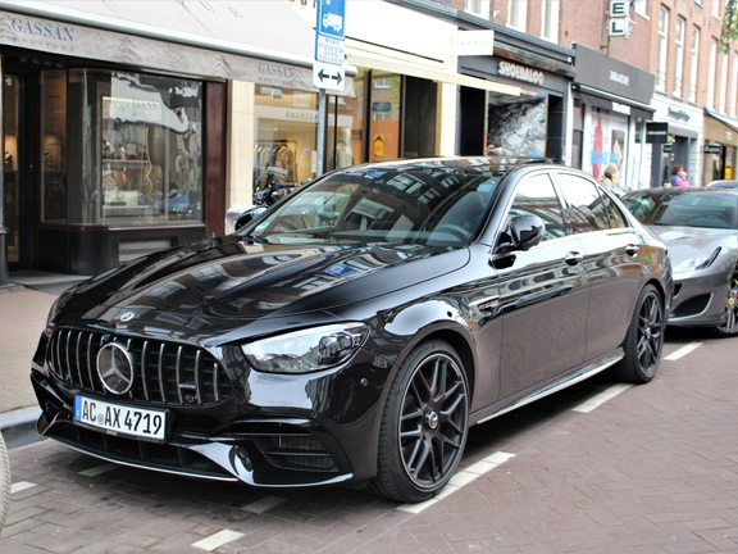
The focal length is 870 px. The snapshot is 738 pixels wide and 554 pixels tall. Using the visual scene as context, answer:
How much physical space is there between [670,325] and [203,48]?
5.68 m

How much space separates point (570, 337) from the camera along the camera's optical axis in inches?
208

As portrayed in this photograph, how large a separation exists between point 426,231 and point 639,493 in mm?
1725

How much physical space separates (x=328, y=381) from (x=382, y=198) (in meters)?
1.85

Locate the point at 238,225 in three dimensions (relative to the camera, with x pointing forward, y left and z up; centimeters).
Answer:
(610, 91, 36)

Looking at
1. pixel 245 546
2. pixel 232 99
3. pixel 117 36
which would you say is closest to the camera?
pixel 245 546

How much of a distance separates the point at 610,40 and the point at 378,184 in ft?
73.0

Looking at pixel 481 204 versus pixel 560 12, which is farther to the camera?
pixel 560 12

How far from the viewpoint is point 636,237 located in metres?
6.41

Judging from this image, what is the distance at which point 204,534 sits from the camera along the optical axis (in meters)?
3.60

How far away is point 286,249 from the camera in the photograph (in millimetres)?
4641

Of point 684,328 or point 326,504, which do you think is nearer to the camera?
point 326,504

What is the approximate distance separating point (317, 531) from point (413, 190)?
2.18 metres

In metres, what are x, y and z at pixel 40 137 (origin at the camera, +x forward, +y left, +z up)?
(10.67, 4.02, 1.70)

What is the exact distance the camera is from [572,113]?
23.4 meters

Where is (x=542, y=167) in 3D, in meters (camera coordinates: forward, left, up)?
(5.53, -1.11, 0.70)

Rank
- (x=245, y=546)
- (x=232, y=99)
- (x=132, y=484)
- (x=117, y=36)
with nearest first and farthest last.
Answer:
(x=245, y=546) → (x=132, y=484) → (x=117, y=36) → (x=232, y=99)

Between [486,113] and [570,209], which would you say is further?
[486,113]

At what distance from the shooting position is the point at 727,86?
38.8 meters

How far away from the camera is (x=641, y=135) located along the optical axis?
29.2 m

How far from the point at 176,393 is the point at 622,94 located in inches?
973

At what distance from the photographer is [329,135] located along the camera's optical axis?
15249 millimetres

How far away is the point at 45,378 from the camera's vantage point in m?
4.14
